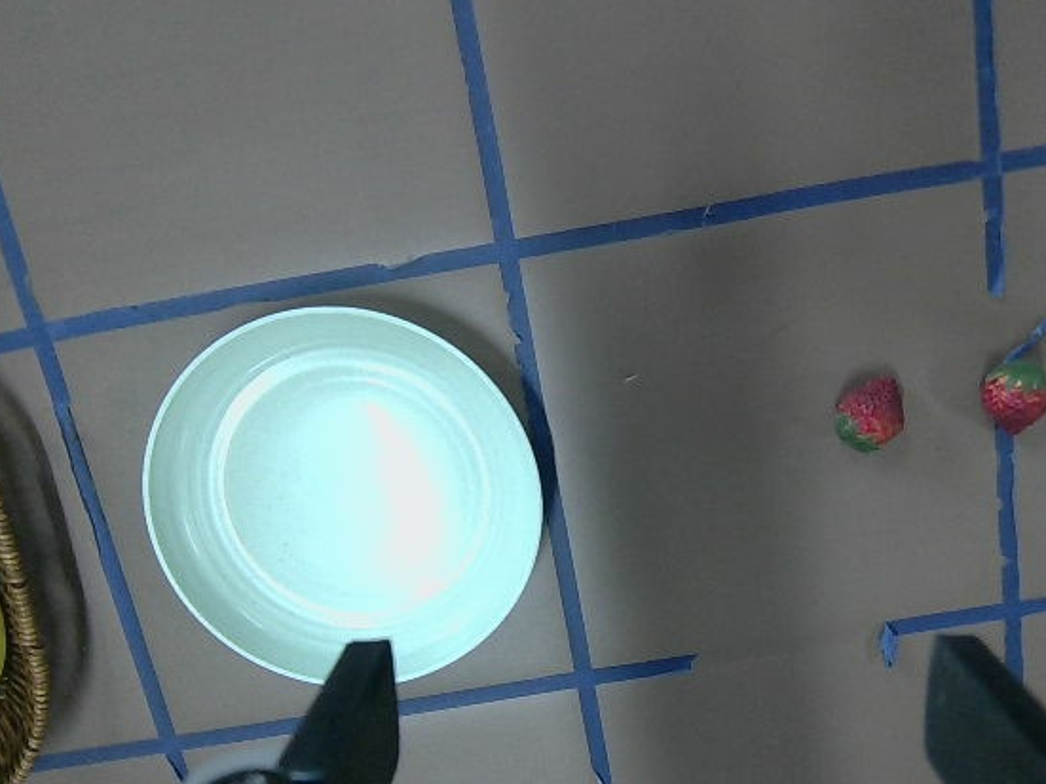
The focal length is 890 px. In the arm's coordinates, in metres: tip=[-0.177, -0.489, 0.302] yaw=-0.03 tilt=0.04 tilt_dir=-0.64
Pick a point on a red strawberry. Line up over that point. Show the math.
Red strawberry: at (870, 420)
Spot straight below the gripper: (614, 388)
Offset right in the picture: about 0.123 m
Offset up in the picture: about -0.013 m
Picture right, in the arm's axes = (cos(yaw), sin(yaw)) = (cos(-0.03), sin(-0.03)) = (1.000, -0.030)
Picture up, in the arm's axes = (-sin(yaw), cos(yaw)) = (0.030, 1.000)
Move = offset right * picture right + offset up * picture up = 0.123 * (1.000, -0.030) + (-0.013) * (0.030, 1.000) = (0.123, -0.017) m
Goal = tip + move = (-0.177, -0.489) + (0.123, -0.017) = (-0.054, -0.506) m
Length of the move = sqrt(0.123^2 + (-0.017)^2) = 0.124 m
Lined up to begin with (within 0.02 m)? 0.124 >= 0.02, so no
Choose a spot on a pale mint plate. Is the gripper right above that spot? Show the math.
Pale mint plate: at (342, 492)
Spot straight below the gripper: (614, 388)
Offset right in the picture: about -0.141 m
Offset up in the picture: about -0.051 m
Picture right, in the arm's axes = (cos(yaw), sin(yaw)) = (cos(-0.03), sin(-0.03)) = (1.000, -0.030)
Picture up, in the arm's axes = (-sin(yaw), cos(yaw)) = (0.030, 1.000)
Move = offset right * picture right + offset up * picture up = -0.141 * (1.000, -0.030) + (-0.051) * (0.030, 1.000) = (-0.143, -0.047) m
Goal = tip + move = (-0.177, -0.489) + (-0.143, -0.047) = (-0.320, -0.536) m
Length of the move = sqrt((-0.143)^2 + (-0.047)^2) = 0.151 m
Lined up (within 0.02 m)? 0.151 >= 0.02, so no
